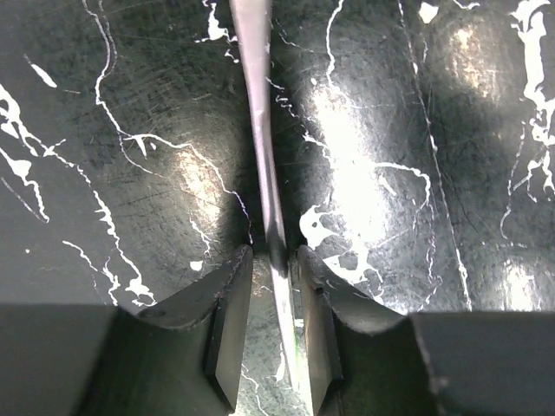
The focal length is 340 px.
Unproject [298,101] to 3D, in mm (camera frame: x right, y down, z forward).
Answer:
(8, -42, 130)

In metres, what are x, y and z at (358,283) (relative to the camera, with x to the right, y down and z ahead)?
(0.038, 0.034, 0.159)

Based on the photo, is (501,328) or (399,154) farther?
(399,154)

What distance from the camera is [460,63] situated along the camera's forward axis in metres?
0.126

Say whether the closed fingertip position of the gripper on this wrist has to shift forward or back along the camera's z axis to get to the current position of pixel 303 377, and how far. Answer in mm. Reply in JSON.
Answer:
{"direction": "forward", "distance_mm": 31}

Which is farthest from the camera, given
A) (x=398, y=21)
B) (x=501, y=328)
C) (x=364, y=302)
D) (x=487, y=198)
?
(x=487, y=198)

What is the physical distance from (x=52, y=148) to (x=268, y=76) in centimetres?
9.2

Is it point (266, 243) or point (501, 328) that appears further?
point (266, 243)

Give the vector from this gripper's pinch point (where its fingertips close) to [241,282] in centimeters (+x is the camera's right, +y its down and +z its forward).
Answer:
(-1.2, 0.8, -1.9)

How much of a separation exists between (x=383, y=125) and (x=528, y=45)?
59 millimetres

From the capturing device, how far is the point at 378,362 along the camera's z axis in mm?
50

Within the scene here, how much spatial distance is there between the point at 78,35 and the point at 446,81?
5.43 inches

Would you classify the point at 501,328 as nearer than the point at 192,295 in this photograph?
Yes

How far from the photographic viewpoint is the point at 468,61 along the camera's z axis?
126 mm

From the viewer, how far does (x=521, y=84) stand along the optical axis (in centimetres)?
12.9

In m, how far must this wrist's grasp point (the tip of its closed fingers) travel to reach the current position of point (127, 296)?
0.074

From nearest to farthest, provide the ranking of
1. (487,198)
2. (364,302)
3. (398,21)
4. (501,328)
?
(501,328)
(364,302)
(398,21)
(487,198)

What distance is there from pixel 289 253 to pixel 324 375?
70mm

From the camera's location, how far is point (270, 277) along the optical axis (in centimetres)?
15.7

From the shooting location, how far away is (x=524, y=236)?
151mm

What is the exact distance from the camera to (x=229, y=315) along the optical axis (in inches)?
3.73

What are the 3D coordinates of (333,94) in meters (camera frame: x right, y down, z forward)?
(0.021, -0.045, 0.130)

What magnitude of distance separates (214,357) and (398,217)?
103 millimetres

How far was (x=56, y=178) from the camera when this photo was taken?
140mm

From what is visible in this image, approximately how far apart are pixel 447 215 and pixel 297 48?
0.310 ft

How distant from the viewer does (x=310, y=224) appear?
5.83 inches

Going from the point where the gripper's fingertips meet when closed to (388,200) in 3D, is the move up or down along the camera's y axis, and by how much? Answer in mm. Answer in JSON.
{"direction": "up", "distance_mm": 24}
